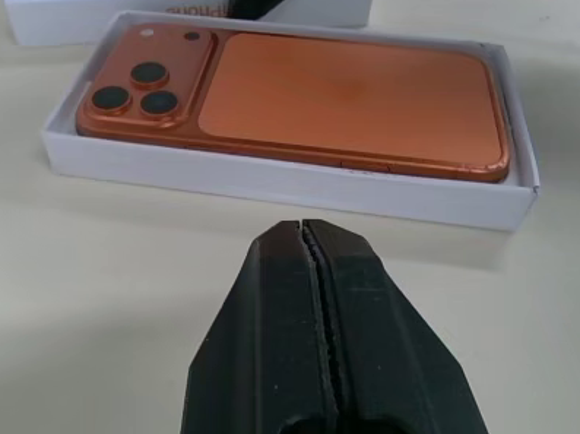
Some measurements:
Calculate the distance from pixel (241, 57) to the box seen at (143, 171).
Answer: about 6.3 cm
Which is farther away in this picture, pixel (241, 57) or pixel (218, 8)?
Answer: pixel (218, 8)
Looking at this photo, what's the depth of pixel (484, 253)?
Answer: about 19.8 cm
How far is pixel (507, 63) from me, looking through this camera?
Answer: about 23.4 cm
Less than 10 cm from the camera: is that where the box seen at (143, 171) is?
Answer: no
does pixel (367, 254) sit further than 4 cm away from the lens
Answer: yes
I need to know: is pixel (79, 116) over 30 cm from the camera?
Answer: no
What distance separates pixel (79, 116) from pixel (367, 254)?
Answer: about 15.8 cm
